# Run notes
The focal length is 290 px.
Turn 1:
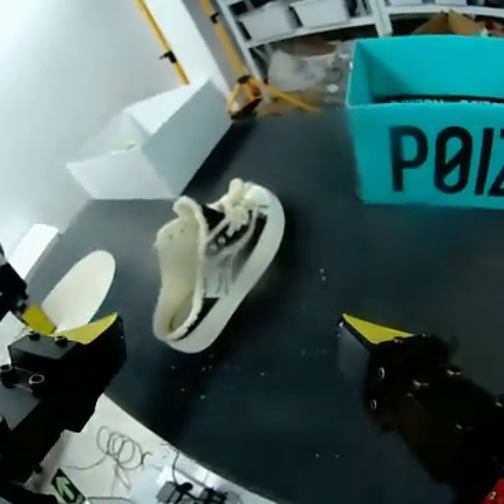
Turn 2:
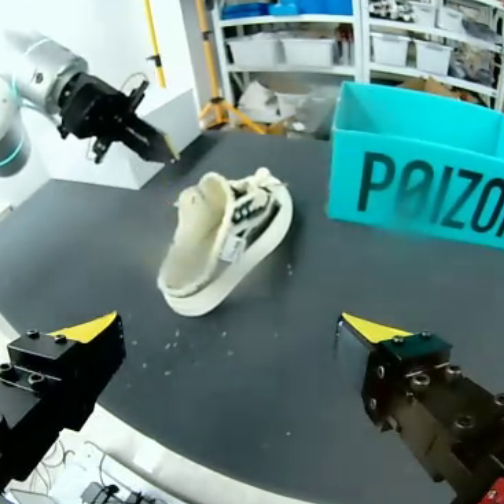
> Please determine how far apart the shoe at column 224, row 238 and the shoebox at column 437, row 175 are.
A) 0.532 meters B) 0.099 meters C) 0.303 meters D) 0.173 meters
C
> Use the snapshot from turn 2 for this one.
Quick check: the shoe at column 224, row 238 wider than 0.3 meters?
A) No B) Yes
A
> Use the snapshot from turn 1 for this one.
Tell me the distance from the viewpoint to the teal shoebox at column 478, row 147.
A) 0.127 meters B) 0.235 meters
B
